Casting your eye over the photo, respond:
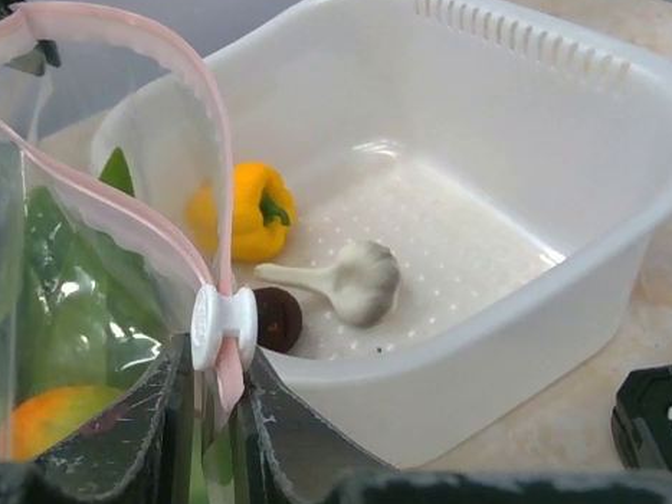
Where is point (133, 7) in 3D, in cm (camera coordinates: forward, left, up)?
(77.9, 26.3, 31.8)

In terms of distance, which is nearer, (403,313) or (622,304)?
(622,304)

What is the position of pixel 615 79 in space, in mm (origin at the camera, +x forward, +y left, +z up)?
(371, -150, 94)

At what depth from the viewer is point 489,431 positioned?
38.9 cm

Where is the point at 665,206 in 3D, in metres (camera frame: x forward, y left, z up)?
(0.294, -0.139, 0.019)

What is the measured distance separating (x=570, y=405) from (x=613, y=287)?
3.22 inches

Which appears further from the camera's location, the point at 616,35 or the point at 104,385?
the point at 616,35

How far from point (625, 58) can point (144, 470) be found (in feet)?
1.210

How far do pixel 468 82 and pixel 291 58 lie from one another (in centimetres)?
14.6

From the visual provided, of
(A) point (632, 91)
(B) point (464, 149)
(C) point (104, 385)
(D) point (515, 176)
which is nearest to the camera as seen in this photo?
(C) point (104, 385)

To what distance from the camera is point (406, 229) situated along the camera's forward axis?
52.0 centimetres

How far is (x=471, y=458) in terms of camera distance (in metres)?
0.378

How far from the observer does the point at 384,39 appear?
1.707 ft

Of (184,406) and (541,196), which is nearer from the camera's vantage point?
(184,406)

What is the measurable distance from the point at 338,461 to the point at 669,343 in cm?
38.8

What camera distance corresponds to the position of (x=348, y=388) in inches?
10.19

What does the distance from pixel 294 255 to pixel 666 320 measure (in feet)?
0.862

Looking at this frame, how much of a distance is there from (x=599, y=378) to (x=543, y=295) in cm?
15.5

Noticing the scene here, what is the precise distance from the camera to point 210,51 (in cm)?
85.5

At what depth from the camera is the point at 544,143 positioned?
44.2 cm

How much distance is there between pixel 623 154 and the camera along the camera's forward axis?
0.382 meters

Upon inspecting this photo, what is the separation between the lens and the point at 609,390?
39.5 cm

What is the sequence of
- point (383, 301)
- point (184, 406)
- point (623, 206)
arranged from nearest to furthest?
1. point (184, 406)
2. point (623, 206)
3. point (383, 301)
